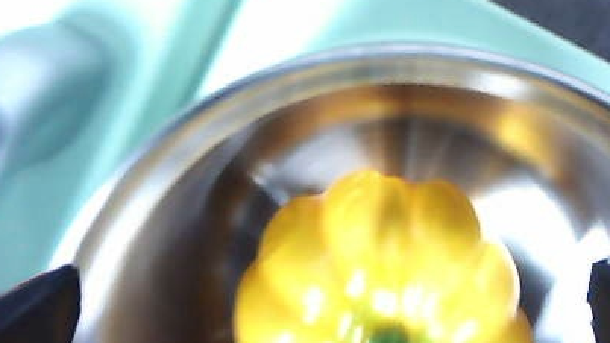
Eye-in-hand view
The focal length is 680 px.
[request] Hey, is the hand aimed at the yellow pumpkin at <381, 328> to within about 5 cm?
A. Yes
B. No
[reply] A
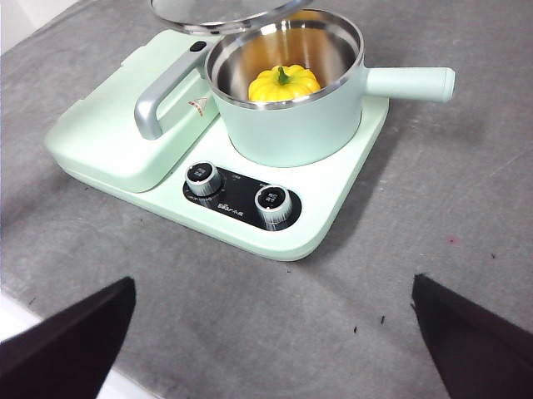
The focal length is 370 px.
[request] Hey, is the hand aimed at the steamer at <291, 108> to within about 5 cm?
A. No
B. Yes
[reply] B
